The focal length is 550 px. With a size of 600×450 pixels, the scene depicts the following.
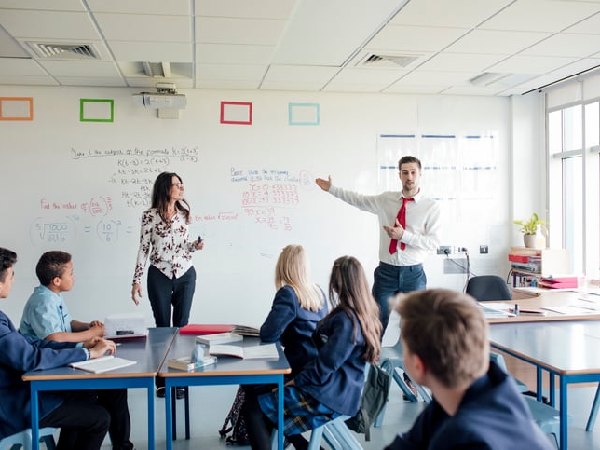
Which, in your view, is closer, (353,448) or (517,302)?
(353,448)

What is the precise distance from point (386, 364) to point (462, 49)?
250 cm

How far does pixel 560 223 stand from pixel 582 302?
85.2 inches

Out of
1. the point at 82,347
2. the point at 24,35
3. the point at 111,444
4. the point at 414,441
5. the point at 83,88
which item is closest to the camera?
the point at 414,441

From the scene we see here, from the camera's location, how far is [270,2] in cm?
331

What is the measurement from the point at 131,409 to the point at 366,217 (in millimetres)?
3034

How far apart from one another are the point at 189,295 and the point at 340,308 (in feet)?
6.38

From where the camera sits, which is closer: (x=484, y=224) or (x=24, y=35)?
(x=24, y=35)

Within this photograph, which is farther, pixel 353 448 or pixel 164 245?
pixel 164 245

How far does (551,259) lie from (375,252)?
5.74 ft

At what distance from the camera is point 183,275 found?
4.10 meters

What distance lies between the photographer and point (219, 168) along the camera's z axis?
18.1ft

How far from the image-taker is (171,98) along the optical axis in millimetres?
5182

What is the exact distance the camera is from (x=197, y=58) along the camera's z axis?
4.46m

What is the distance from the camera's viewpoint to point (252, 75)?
195 inches

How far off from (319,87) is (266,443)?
12.5 feet

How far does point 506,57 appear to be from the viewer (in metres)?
4.52

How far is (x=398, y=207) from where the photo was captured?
4253mm

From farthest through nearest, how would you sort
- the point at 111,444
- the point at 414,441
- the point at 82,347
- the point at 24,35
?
the point at 24,35
the point at 111,444
the point at 82,347
the point at 414,441

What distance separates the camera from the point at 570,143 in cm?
572

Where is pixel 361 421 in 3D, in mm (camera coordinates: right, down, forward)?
(280, 901, 2511)

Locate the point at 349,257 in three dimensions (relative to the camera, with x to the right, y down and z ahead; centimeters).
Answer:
(24, 15, 259)

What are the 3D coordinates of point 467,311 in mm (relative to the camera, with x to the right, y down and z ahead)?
(353, 183, 1156)
